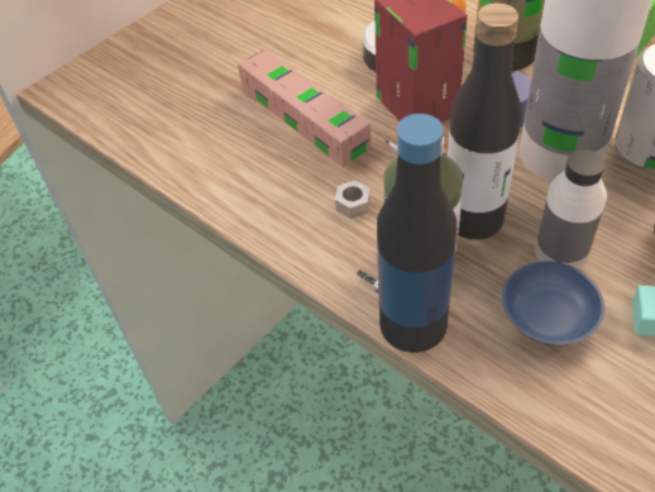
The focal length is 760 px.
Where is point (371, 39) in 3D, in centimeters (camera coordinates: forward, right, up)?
(87.6, 5.0, 23.8)

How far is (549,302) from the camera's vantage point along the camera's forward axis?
0.671 m

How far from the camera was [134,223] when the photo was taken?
1179 mm

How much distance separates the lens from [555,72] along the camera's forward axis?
0.672 metres

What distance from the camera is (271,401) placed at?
5.198 feet

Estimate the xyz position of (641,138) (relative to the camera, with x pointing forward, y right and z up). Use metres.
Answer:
(0.742, 0.312, 0.107)

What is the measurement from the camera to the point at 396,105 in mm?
826

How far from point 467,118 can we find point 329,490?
3.343 feet

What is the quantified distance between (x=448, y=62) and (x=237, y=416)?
1.009m

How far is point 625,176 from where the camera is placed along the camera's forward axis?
764 mm

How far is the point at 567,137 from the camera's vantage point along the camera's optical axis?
0.716 meters

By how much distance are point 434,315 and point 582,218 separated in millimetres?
153

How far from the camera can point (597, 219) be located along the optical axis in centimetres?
64.5

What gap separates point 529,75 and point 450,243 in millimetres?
400
